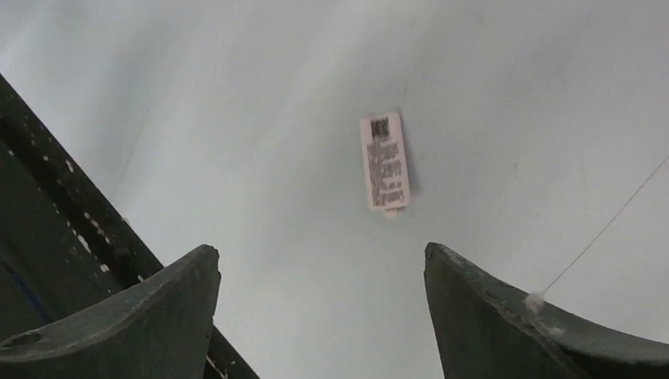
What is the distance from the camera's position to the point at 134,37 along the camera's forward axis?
322mm

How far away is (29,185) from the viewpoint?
13.02 inches

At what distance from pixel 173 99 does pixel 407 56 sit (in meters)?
0.16

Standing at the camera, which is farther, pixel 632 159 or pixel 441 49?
pixel 441 49

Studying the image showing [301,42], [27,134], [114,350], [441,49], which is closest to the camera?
[114,350]

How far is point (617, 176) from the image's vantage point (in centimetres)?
23.6

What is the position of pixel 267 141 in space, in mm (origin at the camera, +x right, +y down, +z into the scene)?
(-42, -30, 288)

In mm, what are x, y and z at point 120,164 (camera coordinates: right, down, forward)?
(-149, -17, 314)

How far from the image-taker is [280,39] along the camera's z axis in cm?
29.3

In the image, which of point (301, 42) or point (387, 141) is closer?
point (387, 141)

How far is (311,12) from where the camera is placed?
0.950 ft

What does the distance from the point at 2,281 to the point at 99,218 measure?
0.301 feet

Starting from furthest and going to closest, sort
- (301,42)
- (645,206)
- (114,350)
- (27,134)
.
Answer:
(27,134) > (301,42) > (645,206) > (114,350)

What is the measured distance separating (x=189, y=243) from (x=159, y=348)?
0.21 metres

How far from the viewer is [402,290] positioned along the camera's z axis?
10.13 inches

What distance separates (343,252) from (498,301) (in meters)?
0.18

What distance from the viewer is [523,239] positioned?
24.4 centimetres

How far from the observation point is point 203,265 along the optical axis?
0.13m

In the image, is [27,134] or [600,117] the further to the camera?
[27,134]

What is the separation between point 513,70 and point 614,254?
11.0 centimetres

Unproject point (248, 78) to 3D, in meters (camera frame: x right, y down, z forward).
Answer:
(-0.056, -0.072, 0.296)

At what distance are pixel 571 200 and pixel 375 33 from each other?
14.5 cm

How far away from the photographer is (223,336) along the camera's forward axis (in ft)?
0.94
